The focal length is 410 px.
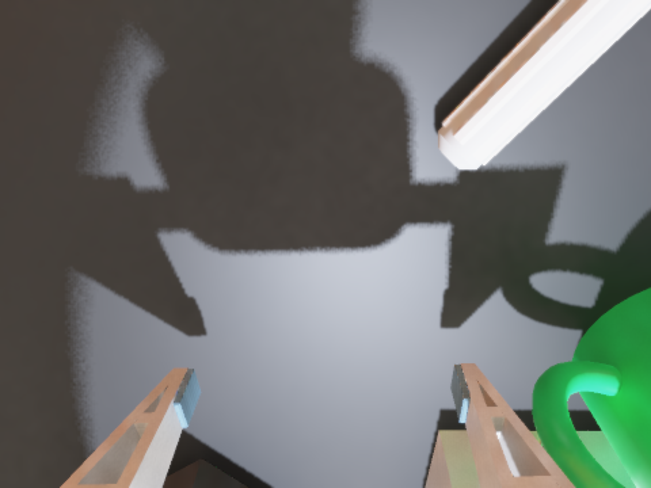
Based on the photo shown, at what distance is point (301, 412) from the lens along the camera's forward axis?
0.579 ft

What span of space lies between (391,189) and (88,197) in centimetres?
9.0

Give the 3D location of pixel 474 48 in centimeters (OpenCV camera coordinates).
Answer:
(3.8, -5.0, 10.2)

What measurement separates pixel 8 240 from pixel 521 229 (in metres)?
0.163

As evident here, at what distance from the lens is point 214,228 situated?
13.2cm

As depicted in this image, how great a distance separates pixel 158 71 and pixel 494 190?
99 millimetres

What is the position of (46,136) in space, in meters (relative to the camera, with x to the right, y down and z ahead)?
(-0.076, -0.030, 0.119)

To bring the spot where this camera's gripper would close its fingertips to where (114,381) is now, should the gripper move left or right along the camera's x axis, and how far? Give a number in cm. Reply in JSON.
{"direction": "left", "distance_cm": 8.3}

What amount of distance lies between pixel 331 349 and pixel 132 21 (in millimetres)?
119

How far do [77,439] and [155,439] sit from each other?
0.101 metres

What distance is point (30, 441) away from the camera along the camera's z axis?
0.191 metres

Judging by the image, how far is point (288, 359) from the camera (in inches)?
6.33

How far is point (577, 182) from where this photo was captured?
0.119 metres

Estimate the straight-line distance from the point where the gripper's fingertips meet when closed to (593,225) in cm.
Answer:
10.1

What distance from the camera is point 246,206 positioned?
0.419ft

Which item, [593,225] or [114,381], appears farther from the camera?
[114,381]

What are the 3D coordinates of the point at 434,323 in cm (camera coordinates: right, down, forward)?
(4.1, 2.9, 14.9)

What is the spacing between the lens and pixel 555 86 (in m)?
0.091

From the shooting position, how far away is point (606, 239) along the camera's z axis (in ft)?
0.421

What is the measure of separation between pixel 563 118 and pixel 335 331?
0.102 metres

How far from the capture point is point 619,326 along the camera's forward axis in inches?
5.39
